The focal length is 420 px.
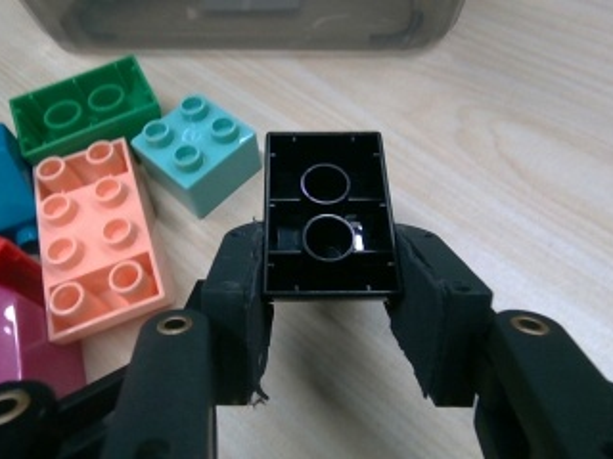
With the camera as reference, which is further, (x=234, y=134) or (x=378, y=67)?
(x=378, y=67)

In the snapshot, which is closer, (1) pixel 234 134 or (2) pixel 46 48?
(1) pixel 234 134

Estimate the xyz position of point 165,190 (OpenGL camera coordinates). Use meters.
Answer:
(-0.052, 0.015, -0.153)

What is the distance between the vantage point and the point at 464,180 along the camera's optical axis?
0.15 meters

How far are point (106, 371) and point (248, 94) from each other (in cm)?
12.1

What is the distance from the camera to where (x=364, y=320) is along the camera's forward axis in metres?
0.13

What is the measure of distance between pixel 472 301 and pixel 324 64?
0.484 ft

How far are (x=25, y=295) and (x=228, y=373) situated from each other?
0.08 meters

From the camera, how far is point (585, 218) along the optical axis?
144mm

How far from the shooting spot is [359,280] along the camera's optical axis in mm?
90

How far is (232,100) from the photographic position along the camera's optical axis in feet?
0.58

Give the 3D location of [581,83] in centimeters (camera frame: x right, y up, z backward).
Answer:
(11.5, 6.1, -17.7)

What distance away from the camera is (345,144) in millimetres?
102

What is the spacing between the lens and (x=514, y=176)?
15.3 centimetres

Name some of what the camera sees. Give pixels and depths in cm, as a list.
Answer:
- black plastic building brick (326,217): 8.9 cm

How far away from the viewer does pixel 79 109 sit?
145mm

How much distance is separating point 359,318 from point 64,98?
0.441 feet

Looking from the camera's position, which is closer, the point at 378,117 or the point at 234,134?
the point at 234,134
